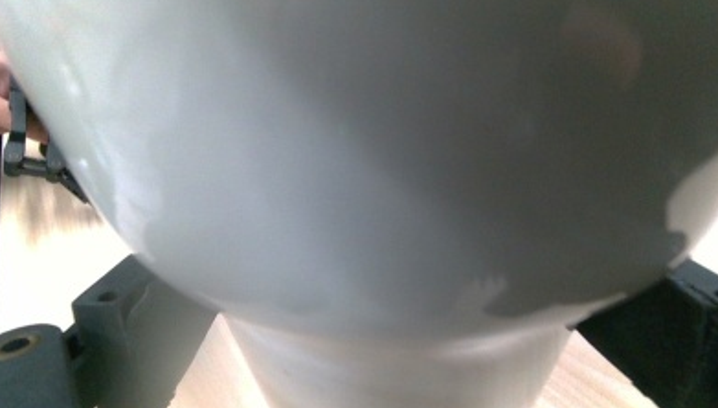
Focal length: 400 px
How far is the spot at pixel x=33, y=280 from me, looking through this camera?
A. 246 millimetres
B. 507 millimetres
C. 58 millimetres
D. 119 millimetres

A. 246 millimetres

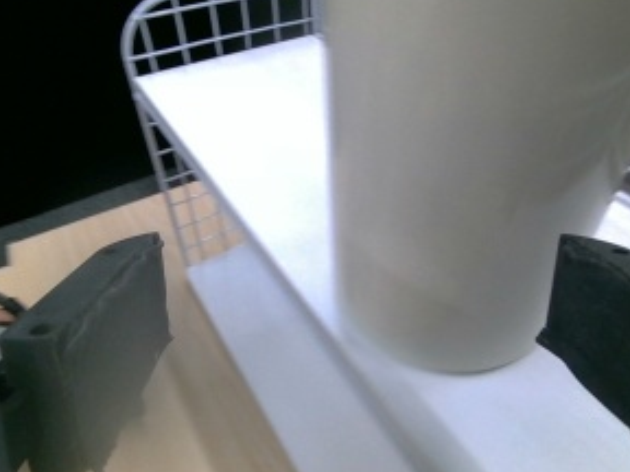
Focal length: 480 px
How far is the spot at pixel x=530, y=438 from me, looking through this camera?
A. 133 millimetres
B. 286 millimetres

A. 133 millimetres

